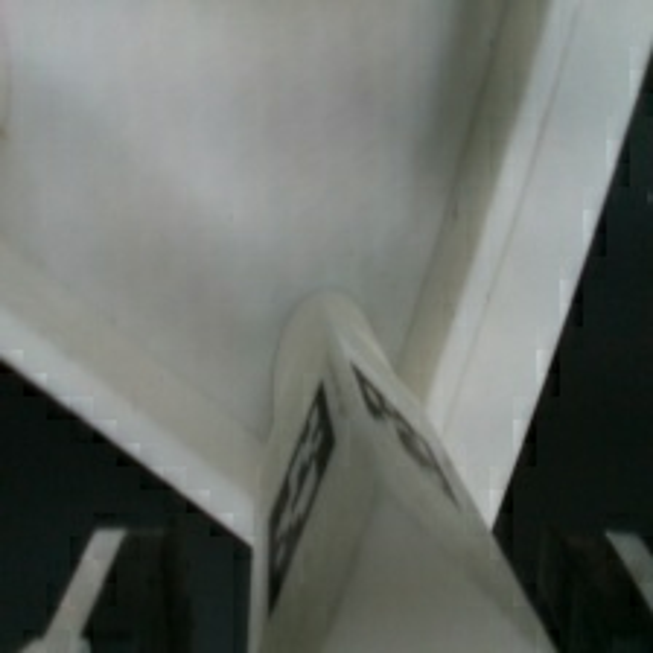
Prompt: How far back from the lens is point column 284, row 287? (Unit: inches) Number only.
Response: 5.4

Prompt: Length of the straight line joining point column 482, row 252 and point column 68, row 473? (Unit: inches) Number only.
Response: 4.9

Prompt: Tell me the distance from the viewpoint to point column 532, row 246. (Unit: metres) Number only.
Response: 0.118

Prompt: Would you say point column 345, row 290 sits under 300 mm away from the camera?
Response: yes

